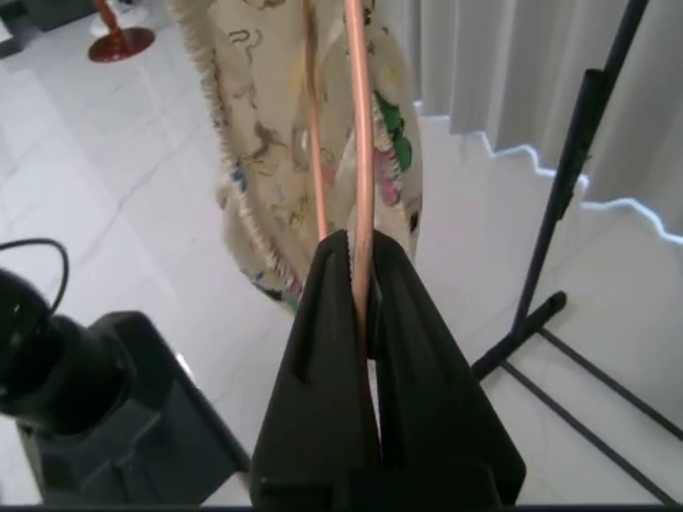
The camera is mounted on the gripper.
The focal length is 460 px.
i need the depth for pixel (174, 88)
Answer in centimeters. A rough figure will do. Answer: Approx. 223cm.
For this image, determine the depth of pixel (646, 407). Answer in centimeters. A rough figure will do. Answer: Approx. 106cm.
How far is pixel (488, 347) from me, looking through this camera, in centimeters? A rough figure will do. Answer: Approx. 121cm.
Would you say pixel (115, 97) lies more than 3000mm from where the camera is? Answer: No.
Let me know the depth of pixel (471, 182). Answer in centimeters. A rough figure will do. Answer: Approx. 160cm.
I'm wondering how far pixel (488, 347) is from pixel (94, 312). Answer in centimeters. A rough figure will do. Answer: Approx. 117cm.
